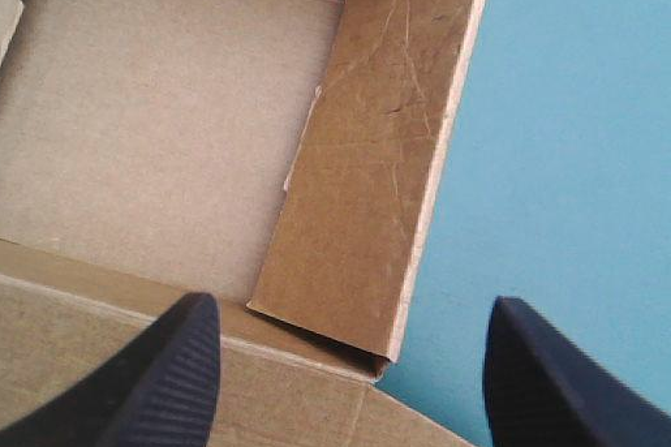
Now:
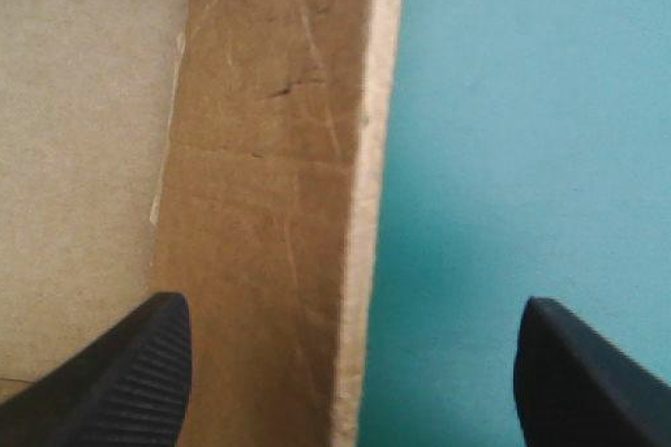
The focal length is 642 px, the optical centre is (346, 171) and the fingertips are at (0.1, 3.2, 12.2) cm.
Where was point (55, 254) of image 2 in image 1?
[207, 207]
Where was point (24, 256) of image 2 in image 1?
[187, 205]
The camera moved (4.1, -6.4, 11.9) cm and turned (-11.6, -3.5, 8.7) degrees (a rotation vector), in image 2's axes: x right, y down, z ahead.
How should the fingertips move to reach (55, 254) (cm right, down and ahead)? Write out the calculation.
Match in image 1: (207, 207)
Lens distortion: small
Without the rotation = (207, 207) rotated by (11.6, 3.5, -8.7) degrees = (244, 95)
Parallax in x = 244 - 55 = 189 px
Pixels from centre = 244 - 346 = -102 px
Depth = (focal length · move right - pixels from centre · move ahead) / parallax = (642 · 4.1 - (-102) · 11.9) / 189 = (2632.2 - (-1213.8)) / 189 = 3846 / 189 = 20.3 cm
Right of the camera = (x - centre x) · depth / focal length = (55 - 346) · 20.3 / 642 = -9.2 cm
Down from the camera = (y - centre y) · depth / focal length = (254 - 171) · 20.3 / 642 = 2.6 cm
From the fingertips = (right, down, depth) - fingertips = (-9.2, 2.6, 20.3) - (0.1, 3.2, 12.2) = (-9.3, -0.6, 8.1) cm
Between the fingers? no
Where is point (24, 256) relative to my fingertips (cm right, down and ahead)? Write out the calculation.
Match in image 1: (187, 205)
Lens distortion: small
Without the rotation = (187, 205) rotated by (11.6, 3.5, -8.7) degrees = (224, 96)
Parallax in x = 224 - 24 = 200 px
Pixels from centre = 224 - 346 = -122 px
Depth = (focal length · move right - pixels from centre · move ahead) / parallax = (642 · 4.1 - (-122) · 11.9) / 200 = (2632.2 - (-1451.8)) / 200 = 4084 / 200 = 20.4 cm
Right of the camera = (x - centre x) · depth / focal length = (24 - 346) · 20.4 / 642 = -10.2 cm
Down from the camera = (y - centre y) · depth / focal length = (256 - 171) · 20.4 / 642 = 2.7 cm
From the fingertips = (right, down, depth) - fingertips = (-10.2, 2.7, 20.4) - (0.1, 3.2, 12.2) = (-10.3, -0.5, 8.2) cm
Between the fingers? no
